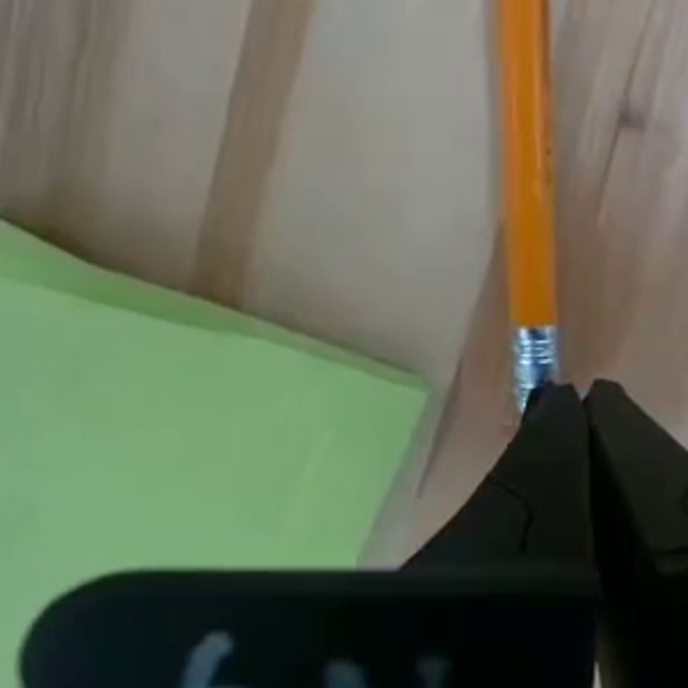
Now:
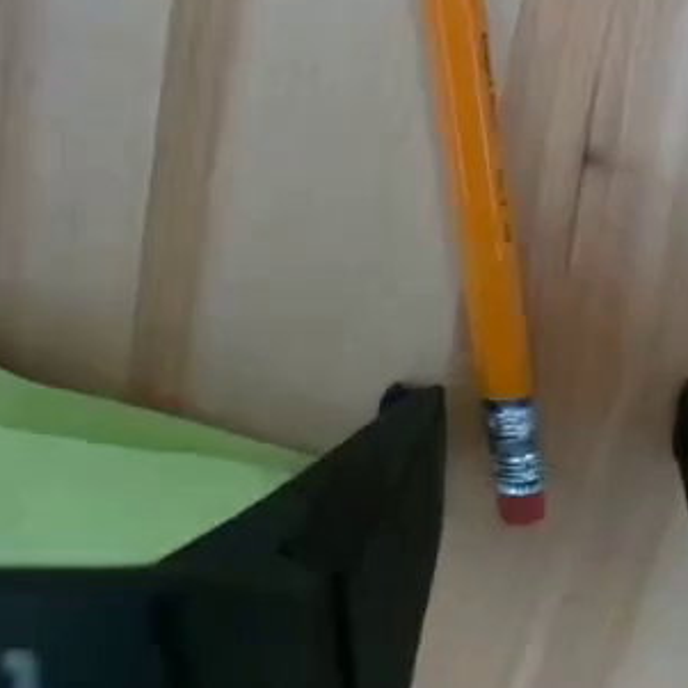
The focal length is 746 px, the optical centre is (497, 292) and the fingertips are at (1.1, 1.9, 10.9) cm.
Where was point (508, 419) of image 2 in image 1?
[528, 348]
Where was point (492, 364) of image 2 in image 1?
[521, 291]
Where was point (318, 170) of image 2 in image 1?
[381, 118]
